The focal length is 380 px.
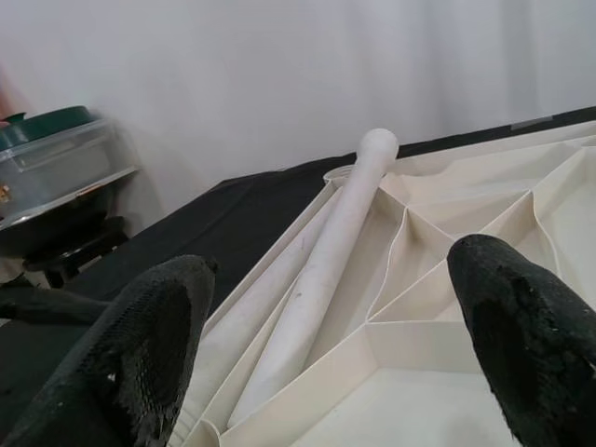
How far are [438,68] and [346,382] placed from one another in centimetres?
54.4

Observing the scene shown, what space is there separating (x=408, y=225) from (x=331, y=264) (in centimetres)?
7.2

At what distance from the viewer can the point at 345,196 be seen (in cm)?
36.9

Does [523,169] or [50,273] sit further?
[50,273]

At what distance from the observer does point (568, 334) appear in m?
0.060

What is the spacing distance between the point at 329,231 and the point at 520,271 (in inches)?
9.96

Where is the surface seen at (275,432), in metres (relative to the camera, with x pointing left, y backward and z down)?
(0.012, -0.177, 0.098)

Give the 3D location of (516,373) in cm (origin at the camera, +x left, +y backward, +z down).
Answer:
(-4.1, -7.2, 2.9)

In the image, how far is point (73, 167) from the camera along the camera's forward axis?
887 mm

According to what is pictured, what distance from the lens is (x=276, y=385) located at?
19.8cm

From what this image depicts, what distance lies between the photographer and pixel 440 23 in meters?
0.561

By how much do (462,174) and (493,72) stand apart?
0.267 m

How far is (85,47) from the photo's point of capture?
2.874ft

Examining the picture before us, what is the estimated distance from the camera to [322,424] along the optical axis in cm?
17.9

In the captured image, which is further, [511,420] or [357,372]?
[357,372]

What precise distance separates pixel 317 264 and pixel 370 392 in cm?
11.7

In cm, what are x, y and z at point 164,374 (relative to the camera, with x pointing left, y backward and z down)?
(2.6, -7.2, 2.9)

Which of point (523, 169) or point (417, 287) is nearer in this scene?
point (417, 287)

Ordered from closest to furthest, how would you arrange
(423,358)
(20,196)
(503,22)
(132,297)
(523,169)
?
(132,297)
(423,358)
(523,169)
(503,22)
(20,196)

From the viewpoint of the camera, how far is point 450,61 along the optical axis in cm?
57.7

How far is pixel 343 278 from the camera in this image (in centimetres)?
31.1

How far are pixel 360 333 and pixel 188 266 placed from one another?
0.140 metres

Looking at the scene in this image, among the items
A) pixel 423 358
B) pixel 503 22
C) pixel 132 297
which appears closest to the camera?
pixel 132 297
